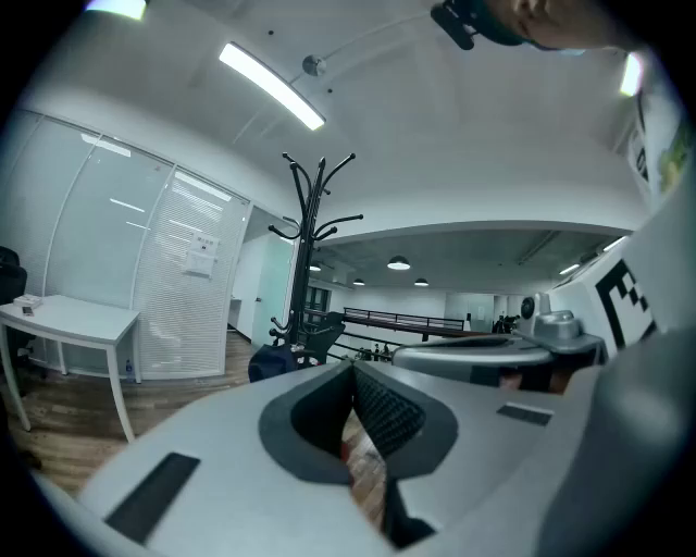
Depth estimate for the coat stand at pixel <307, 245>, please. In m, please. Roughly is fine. The camera is 0.55 m from the coat stand at pixel <307, 245>.
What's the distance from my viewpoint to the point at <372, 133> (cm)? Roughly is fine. Its depth is about 163 cm.
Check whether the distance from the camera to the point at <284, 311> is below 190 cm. Nope
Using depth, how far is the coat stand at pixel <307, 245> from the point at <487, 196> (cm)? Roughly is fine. ~199 cm
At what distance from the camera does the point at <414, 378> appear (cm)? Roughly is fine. That's 7 cm.
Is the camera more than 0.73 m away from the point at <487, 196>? Yep
